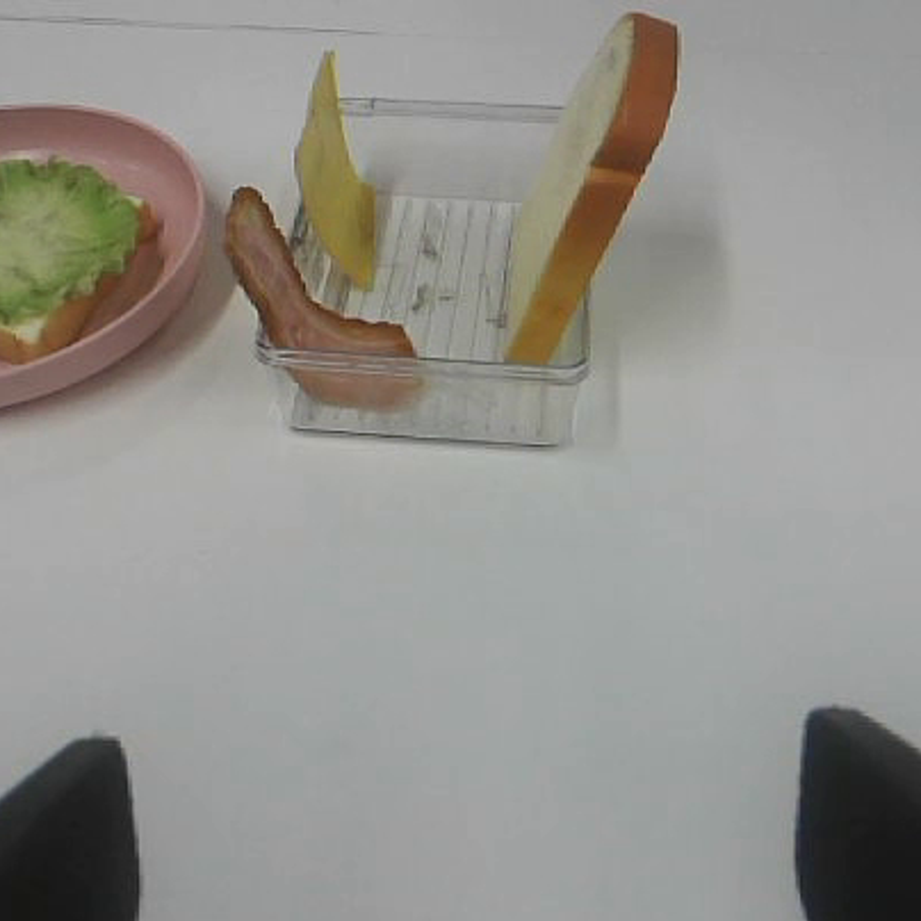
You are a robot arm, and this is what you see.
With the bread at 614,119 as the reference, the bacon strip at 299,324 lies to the left in the picture.
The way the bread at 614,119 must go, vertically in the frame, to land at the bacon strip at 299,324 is down.
